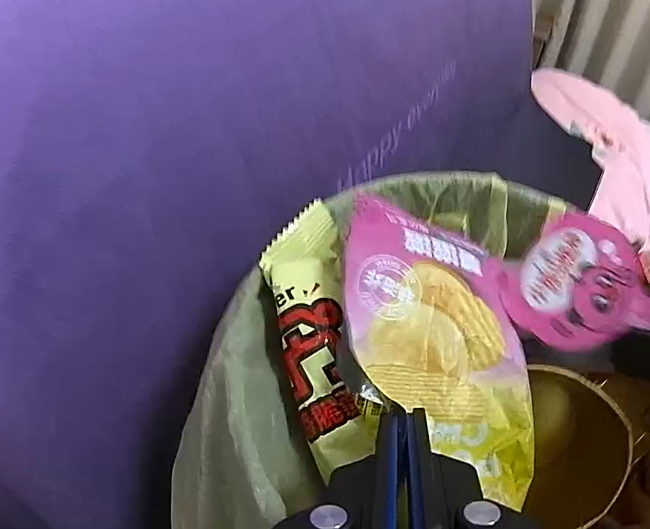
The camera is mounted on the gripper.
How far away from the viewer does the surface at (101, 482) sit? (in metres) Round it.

0.15 m

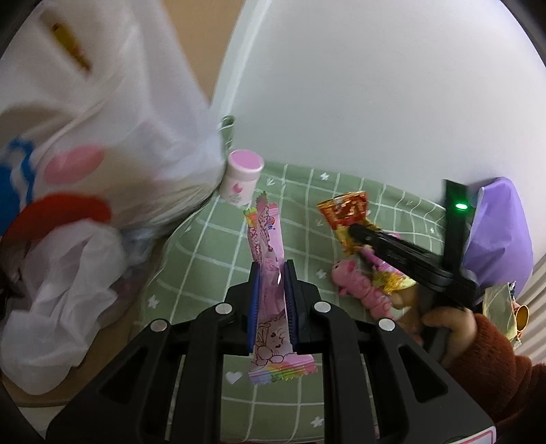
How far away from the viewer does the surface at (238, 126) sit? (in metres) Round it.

0.31 m

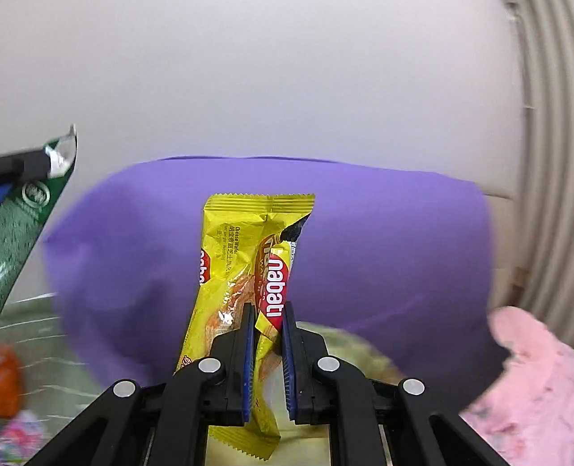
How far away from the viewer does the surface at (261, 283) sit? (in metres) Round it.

0.12 m

